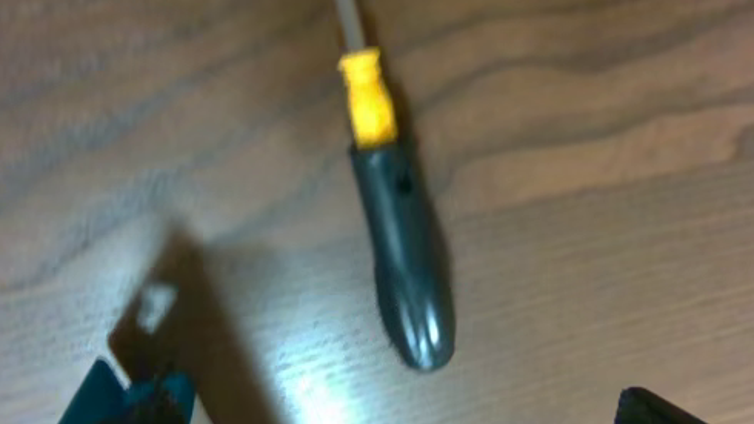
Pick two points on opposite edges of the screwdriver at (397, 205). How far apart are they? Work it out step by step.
Physical span: about 9.7 cm
Edge pixels: (367, 46), (429, 370)
Apparent span = sqrt((429 - 367)^2 + (370 - 46)^2) = 330 px
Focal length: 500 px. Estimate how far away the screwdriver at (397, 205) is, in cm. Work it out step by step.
Distance = focal length * physical span / apparent span = 500 * 9.7 / 330 = 14.7 cm
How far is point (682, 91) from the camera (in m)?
0.15
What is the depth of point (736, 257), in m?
0.18
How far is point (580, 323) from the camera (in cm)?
18.3
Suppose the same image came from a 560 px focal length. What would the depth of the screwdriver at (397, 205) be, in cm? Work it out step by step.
Distance = focal length * physical span / apparent span = 560 * 9.7 / 330 = 16.5 cm
